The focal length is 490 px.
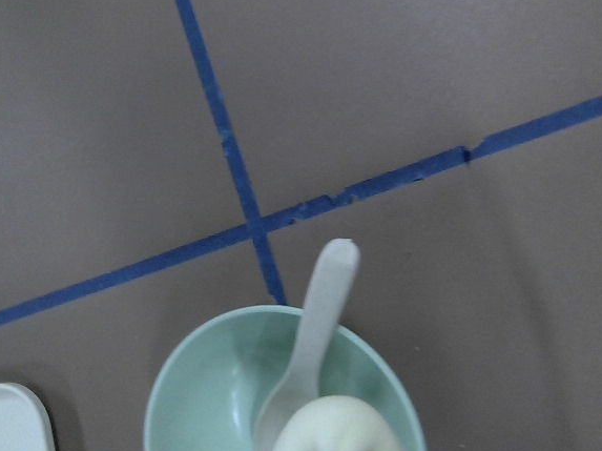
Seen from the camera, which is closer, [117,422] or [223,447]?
[223,447]

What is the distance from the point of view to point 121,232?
31.7 cm

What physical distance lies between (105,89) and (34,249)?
0.120m

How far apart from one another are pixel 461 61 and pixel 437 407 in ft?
0.619

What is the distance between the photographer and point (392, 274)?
0.891 feet

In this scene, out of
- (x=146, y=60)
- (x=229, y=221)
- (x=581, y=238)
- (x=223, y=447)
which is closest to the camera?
(x=581, y=238)

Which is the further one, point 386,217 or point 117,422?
point 117,422

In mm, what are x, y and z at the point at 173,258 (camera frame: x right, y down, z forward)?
(-80, 21, 306)

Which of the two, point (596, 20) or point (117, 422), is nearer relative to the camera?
point (596, 20)

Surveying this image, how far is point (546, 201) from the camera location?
0.253 meters

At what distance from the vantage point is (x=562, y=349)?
248 mm

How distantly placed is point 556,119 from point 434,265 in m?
0.098

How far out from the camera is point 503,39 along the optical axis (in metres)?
0.262

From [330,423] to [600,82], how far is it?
0.711 feet

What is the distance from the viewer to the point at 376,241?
275 millimetres

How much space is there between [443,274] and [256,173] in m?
0.123

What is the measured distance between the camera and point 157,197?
312 millimetres

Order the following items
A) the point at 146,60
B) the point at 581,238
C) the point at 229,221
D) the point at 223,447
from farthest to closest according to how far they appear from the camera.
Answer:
the point at 146,60 → the point at 229,221 → the point at 223,447 → the point at 581,238

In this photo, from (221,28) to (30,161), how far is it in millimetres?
163

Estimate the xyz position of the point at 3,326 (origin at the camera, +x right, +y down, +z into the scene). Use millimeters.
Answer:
(-208, 71, 337)

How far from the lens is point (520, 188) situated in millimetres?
257

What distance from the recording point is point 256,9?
30.0 centimetres

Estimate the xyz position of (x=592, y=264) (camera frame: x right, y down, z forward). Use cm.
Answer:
(14.7, 2.0, 24.6)
